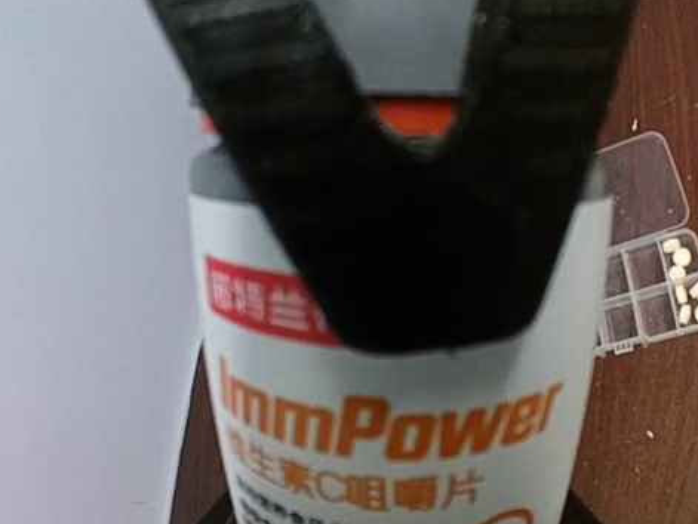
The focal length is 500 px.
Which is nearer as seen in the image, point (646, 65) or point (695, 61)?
point (695, 61)

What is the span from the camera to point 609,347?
29.3cm

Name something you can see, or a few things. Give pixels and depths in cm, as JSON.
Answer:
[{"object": "white-labelled bottle", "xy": [394, 422], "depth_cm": 4.9}]

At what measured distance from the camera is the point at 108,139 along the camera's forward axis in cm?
58.7

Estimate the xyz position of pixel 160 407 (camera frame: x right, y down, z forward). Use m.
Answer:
(-0.258, 0.198, 0.631)

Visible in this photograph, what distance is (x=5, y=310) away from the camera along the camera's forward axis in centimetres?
49.8

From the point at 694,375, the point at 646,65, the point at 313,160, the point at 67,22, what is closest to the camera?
the point at 313,160

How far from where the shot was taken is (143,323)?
0.620m

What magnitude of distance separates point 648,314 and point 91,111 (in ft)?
2.106

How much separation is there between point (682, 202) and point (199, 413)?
58.4 centimetres

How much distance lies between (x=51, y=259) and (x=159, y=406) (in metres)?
0.240

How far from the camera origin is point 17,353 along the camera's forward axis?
0.506 metres

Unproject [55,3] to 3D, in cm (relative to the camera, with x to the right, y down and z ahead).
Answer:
(-39.3, -33.1, 51.9)

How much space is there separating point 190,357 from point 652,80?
0.634m

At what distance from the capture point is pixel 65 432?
541 millimetres

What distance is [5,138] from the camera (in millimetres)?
494

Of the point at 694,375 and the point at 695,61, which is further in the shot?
the point at 695,61

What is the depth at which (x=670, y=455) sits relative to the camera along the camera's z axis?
0.245 m
